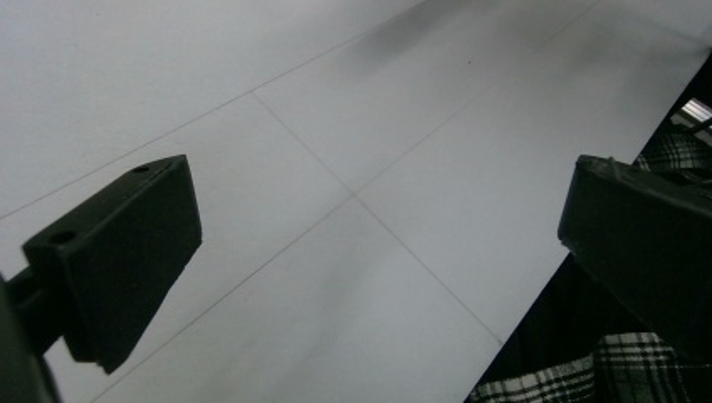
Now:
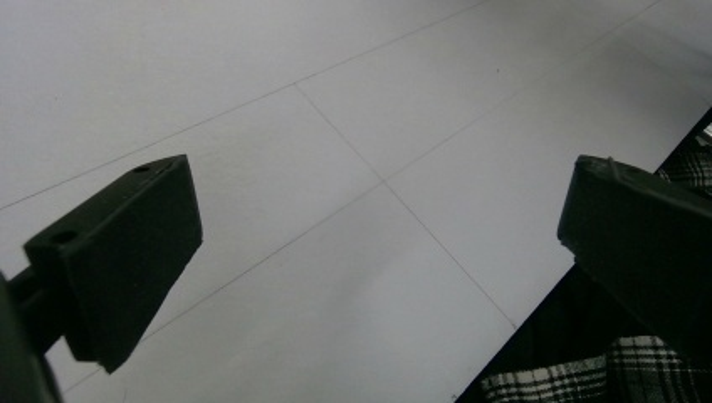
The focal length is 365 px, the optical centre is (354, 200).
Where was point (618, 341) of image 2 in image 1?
[604, 339]
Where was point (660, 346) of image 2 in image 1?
[646, 343]
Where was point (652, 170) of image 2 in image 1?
[632, 159]
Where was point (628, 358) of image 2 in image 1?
[615, 356]
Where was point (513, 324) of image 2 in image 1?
[498, 340]
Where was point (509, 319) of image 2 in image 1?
[494, 335]
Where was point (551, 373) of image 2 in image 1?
[539, 379]
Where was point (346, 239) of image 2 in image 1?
[317, 262]
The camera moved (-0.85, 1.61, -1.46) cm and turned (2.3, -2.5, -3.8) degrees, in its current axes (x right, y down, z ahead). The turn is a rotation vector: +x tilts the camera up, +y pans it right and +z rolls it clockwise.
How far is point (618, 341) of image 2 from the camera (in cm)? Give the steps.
Match in image 1: (604, 339)
Lens distortion: small
Without the rotation = (604, 339) rotated by (-2.3, 2.5, 3.8) degrees = (622, 379)
Shift in y = 379 - 341 = 38 px
Pixels from centre = 379 - 200 = 179 px
Depth = (focal length × move down - pixels from centre × move ahead) / shift = (365 × 1.61 - 179 × (-1.46)) / 38 = (587.65 - (-261.34)) / 38 = 848.99 / 38 = 22.3 cm
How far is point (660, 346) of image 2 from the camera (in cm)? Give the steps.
Match in image 1: (646, 343)
Lens distortion: small
Without the rotation = (646, 343) rotated by (-2.3, 2.5, 3.8) degrees = (667, 387)
Shift in y = 387 - 346 = 41 px
Pixels from centre = 387 - 200 = 187 px
Depth = (focal length × move down - pixels from centre × move ahead) / shift = (365 × 1.61 - 187 × (-1.46)) / 41 = (587.65 - (-273.02)) / 41 = 860.67 / 41 = 21.0 cm
